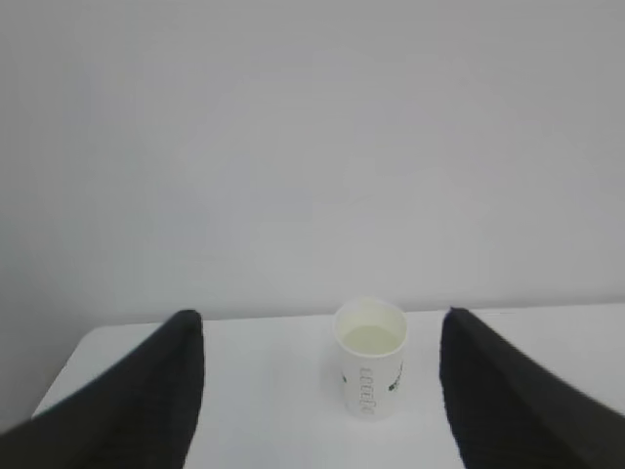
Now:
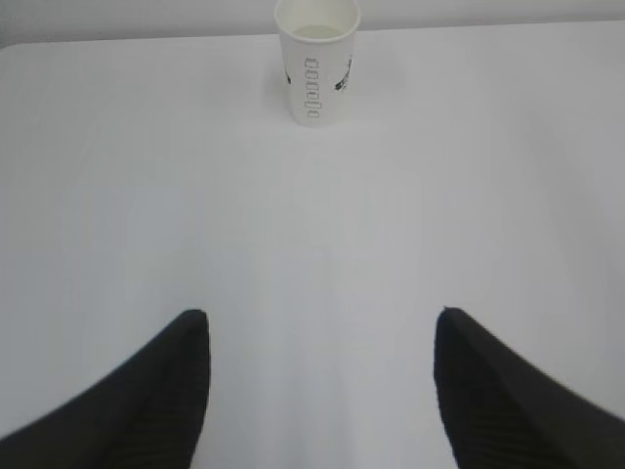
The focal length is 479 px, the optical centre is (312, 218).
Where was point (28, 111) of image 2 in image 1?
hidden
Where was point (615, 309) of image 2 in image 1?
out of view
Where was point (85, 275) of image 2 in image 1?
out of view
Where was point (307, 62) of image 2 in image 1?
[362, 370]
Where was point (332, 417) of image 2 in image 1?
out of view
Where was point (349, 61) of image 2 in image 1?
[400, 366]
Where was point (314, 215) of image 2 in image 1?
out of view
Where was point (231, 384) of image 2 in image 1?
out of view
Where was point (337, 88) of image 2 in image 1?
[390, 389]
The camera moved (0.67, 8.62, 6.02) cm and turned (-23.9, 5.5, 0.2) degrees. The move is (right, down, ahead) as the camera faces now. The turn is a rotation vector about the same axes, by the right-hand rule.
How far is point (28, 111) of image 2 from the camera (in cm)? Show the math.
Match in image 1: hidden, so can't triangulate
Estimated depth ≈ 53.7 cm
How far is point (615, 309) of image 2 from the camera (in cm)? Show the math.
Match in image 1: out of view, so can't triangulate
Estimated depth ≈ 38.2 cm
